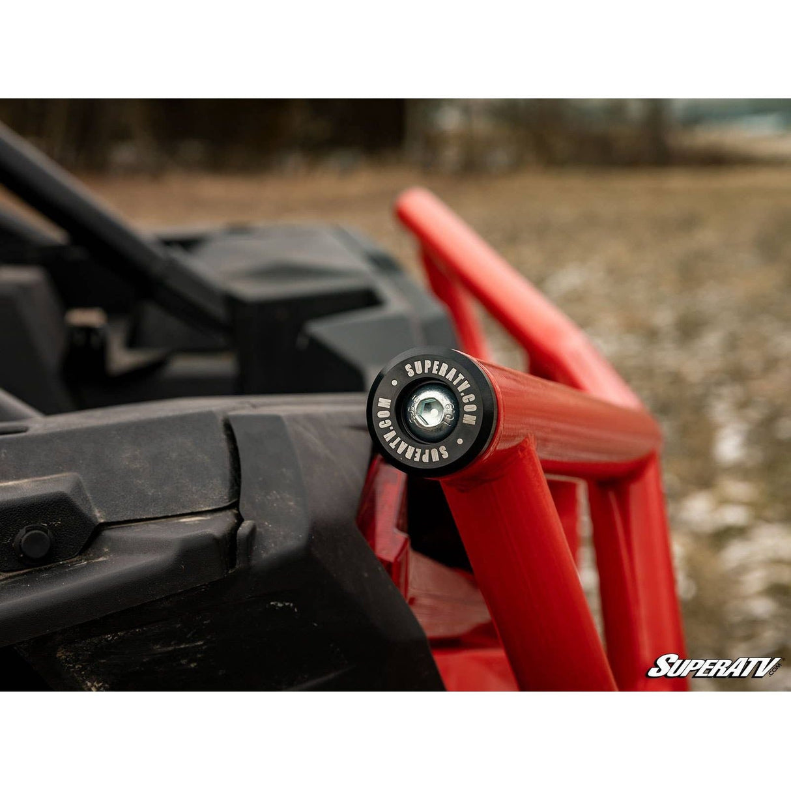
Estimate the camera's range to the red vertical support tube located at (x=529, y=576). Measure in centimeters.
58.3
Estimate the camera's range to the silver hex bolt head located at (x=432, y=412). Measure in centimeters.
50.7
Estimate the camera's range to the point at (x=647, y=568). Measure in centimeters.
73.9
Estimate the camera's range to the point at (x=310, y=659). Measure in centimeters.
60.6
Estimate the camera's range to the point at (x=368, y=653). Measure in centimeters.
60.9
